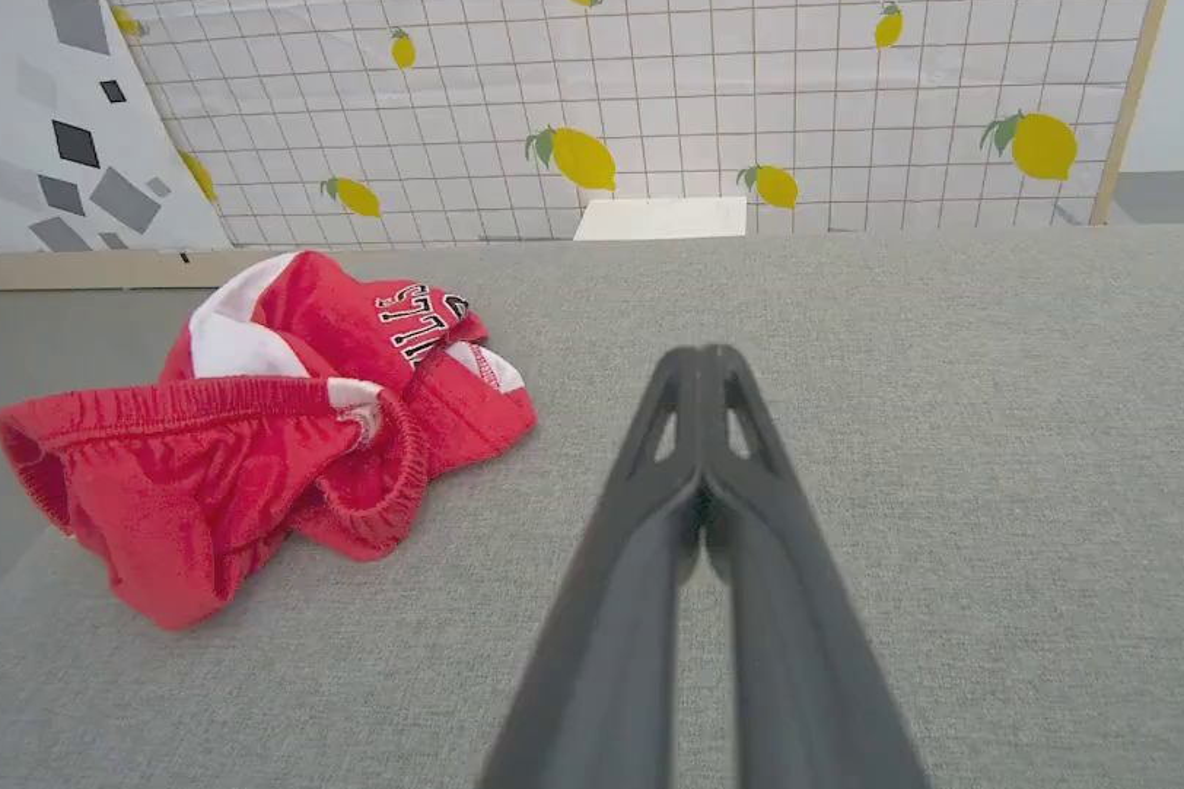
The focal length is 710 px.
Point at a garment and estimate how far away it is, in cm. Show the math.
Location: (331, 393)
Opposite edges: (200, 306), (340, 552)
Span in the image = √((340 - 200)² + (552 - 306)²) = 283 px
Physical span ≈ 11.2 cm
Depth = focal length × physical span / span in the image = 710 × 11.2 / 283 = 28.1 cm
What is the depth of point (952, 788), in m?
0.191
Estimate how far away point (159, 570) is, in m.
0.228
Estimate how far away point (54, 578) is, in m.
0.289
